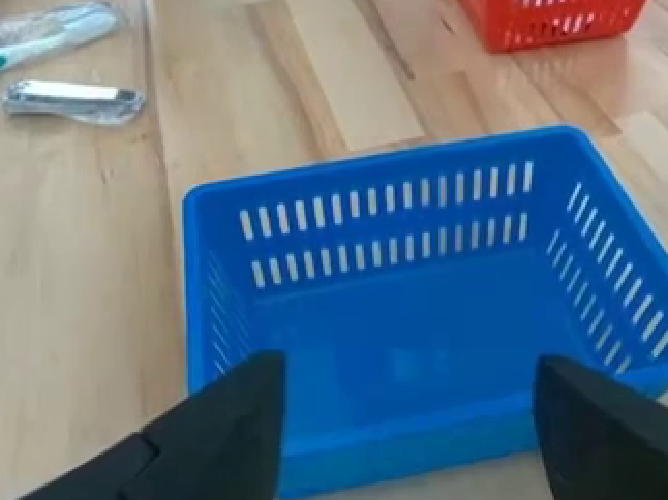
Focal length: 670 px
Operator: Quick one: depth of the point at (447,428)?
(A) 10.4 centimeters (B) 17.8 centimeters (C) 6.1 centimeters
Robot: B
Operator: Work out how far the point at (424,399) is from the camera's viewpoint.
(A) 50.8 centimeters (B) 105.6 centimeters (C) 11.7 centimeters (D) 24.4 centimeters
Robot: D
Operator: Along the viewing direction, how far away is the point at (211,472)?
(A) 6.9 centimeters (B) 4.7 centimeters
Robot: A
